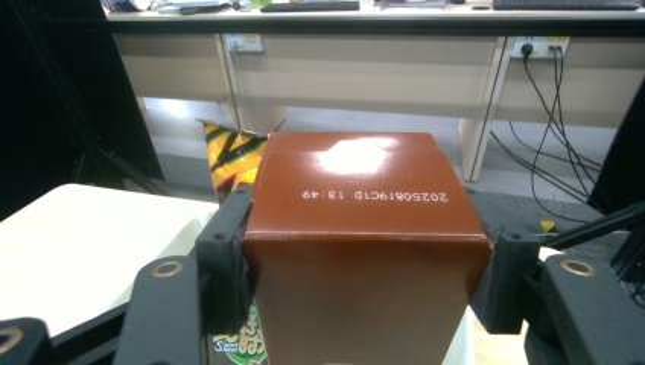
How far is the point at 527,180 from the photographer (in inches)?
64.67

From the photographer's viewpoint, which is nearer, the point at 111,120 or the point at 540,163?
the point at 111,120

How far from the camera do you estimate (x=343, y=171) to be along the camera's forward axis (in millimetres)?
89

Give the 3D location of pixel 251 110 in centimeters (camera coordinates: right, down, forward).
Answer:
(-37.8, -39.1, 177.4)

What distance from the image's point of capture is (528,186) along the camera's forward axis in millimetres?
1606

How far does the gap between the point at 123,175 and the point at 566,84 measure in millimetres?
1863

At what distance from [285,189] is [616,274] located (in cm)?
152.3

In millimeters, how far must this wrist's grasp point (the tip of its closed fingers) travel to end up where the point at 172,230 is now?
426

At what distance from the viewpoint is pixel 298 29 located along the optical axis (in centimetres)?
95.6

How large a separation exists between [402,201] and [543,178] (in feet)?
6.247

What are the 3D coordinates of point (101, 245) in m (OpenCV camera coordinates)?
(-0.305, 0.086, 0.453)

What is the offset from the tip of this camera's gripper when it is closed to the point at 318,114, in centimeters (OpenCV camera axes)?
(-3.4, -48.6, 221.1)

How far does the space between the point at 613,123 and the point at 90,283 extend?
173.8 cm

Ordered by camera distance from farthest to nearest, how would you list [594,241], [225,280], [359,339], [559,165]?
[559,165] → [594,241] → [359,339] → [225,280]

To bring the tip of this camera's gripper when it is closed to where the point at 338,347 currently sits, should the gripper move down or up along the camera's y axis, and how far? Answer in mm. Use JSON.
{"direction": "down", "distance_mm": 40}

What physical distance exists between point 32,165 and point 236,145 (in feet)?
4.547

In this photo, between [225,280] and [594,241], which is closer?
[225,280]

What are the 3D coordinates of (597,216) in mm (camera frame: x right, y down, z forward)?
(1191, 146, 1422)

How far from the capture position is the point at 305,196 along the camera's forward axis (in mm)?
80

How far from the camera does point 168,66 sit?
64.91 inches

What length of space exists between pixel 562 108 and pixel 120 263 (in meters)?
1.564

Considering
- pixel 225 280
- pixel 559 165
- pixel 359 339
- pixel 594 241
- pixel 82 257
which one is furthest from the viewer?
pixel 559 165

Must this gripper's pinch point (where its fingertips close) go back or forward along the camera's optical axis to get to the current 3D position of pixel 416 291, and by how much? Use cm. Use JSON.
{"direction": "back", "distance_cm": 3.4}

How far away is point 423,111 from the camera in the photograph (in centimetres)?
150.1

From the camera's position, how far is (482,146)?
1.515 meters

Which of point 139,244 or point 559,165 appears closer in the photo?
point 139,244

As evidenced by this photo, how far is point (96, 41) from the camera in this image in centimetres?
113.7
